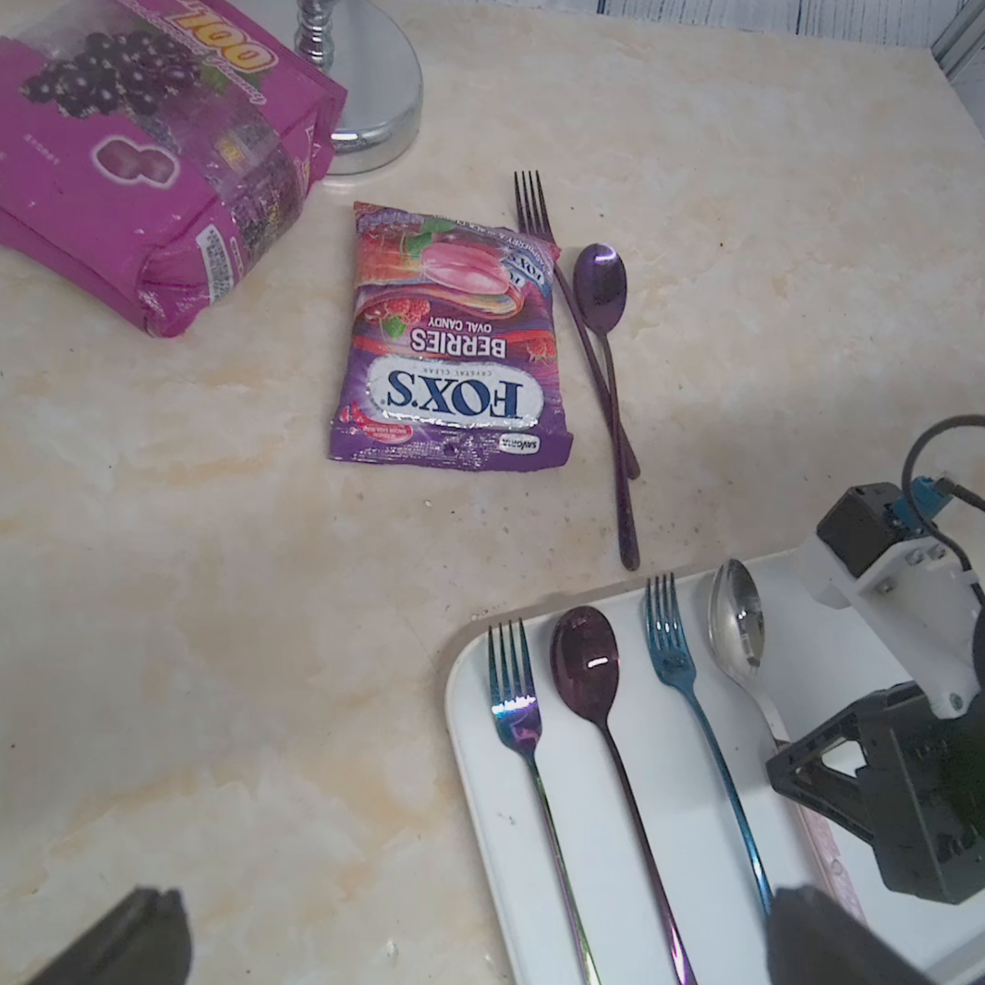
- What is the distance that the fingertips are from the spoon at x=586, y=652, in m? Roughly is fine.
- I estimate 0.22 metres.
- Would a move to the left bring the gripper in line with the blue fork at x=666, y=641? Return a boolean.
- false
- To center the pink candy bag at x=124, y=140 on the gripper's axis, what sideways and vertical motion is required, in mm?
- Move 146 millimetres to the left and 112 millimetres up.
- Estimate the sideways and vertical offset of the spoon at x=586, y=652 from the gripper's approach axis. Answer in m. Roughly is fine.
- To line the gripper up with the spoon at x=586, y=652 in its own frame, it should move 0.07 metres to the right and 0.09 metres down.
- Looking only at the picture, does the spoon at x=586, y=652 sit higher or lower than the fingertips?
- The spoon at x=586, y=652 is higher in the picture.
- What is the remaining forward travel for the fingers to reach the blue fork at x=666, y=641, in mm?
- About 210 millimetres.
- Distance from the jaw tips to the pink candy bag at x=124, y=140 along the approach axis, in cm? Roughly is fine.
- Looks like 26 centimetres.
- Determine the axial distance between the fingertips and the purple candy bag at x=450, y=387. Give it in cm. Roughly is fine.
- 26 centimetres more.
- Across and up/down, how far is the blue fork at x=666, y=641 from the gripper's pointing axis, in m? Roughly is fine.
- In the gripper's own frame, pointing the fingers straight at the blue fork at x=666, y=641 calls for a shift of 0.12 metres to the right and 0.11 metres down.
